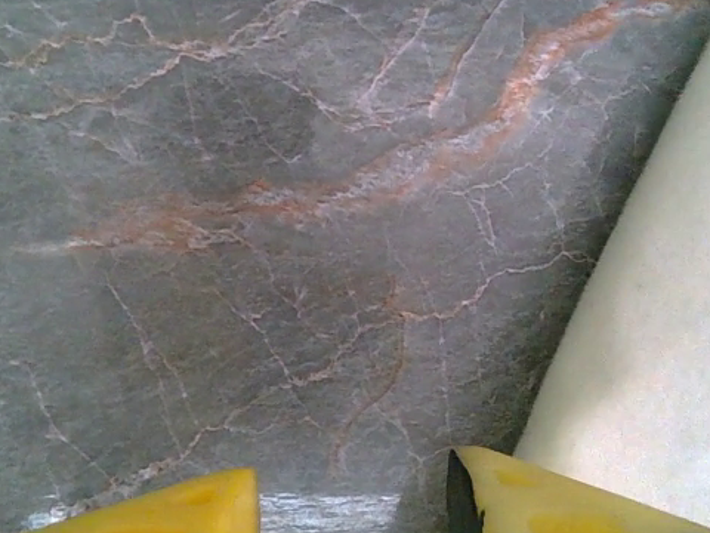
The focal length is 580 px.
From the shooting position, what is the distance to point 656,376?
0.12 meters

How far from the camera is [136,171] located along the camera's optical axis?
105mm

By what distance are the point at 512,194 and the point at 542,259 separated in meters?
0.02

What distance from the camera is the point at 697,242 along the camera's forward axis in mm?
118

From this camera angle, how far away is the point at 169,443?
4.60 inches

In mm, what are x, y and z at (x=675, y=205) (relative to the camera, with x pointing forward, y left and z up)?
(118, -65, 12)

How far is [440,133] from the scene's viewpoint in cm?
11.4

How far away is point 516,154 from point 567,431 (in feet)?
0.19

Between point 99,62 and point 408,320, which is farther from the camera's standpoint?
point 408,320

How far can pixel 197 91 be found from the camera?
10.4 centimetres

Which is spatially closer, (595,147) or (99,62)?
(99,62)

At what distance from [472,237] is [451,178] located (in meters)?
0.01

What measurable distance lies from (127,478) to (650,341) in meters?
0.11

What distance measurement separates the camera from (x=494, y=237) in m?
0.12

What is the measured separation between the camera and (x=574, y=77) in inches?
4.62

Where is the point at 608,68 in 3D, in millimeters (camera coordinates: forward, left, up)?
(118, -52, 40)

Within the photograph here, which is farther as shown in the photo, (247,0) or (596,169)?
(596,169)

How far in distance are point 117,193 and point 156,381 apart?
0.04 m

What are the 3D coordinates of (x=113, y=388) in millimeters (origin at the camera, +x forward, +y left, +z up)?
(112, 47, -24)

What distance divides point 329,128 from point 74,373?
0.07 metres

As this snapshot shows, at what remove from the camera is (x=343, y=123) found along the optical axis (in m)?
0.11
